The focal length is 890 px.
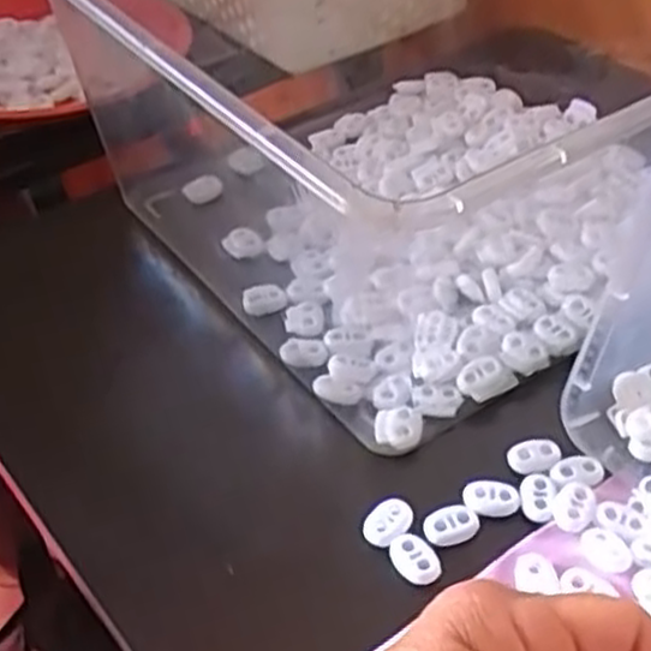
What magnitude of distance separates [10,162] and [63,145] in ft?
0.111

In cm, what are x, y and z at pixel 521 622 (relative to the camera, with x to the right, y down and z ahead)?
(5.4, 8.2, 23.8)

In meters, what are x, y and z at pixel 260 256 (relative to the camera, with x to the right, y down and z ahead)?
(-0.034, -0.035, 0.479)

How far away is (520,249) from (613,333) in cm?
10.3

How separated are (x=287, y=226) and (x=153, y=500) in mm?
181

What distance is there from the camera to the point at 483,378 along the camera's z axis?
0.397 metres

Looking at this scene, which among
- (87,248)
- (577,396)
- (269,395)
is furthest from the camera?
(87,248)

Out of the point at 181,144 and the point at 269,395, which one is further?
the point at 181,144

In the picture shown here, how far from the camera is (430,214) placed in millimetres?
510

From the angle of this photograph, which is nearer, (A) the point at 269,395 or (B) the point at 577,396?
(B) the point at 577,396

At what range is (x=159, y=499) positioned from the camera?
0.379 m

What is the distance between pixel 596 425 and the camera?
0.378 meters

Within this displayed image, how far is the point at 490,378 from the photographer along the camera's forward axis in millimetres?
396

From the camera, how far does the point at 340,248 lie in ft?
1.542

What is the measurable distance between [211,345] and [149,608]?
149 mm

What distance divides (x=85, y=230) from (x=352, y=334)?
0.182 metres

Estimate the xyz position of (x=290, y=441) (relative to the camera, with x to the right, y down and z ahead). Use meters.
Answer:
(-0.016, 0.053, 0.397)

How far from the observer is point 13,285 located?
0.485 meters

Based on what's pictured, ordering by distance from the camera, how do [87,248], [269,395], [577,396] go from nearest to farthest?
[577,396]
[269,395]
[87,248]

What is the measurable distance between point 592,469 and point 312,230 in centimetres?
19.7

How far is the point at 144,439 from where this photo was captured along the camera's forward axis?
40.9 centimetres

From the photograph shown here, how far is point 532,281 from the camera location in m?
0.446
